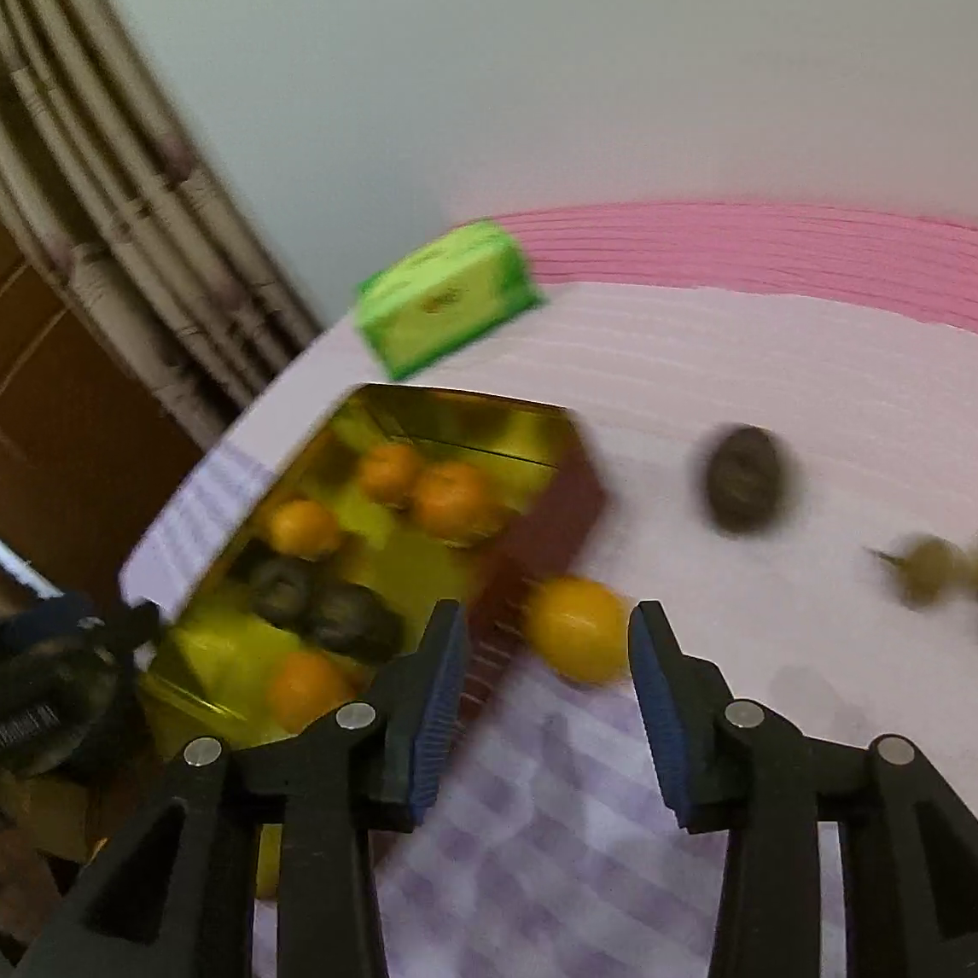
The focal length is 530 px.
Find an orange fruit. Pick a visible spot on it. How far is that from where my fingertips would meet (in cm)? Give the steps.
Where the fingertips would meet: at (548, 625), depth: about 12.9 cm
Orange fruit: at (573, 619), depth: about 17.1 cm
Ahead = object depth - fingertip depth = 17.1 - 12.9 = 4.2 cm
Right of the fingertips: about 0.9 cm
Down from the fingertips: about 1.0 cm
Straight-line distance = sqrt(ahead^2 + right^2 + down^2) = sqrt(4.2^2 + 0.9^2 + 1.0^2) = 4.4 cm
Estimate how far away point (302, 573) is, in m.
0.255
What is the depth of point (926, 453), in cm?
18.4
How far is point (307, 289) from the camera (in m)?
1.057
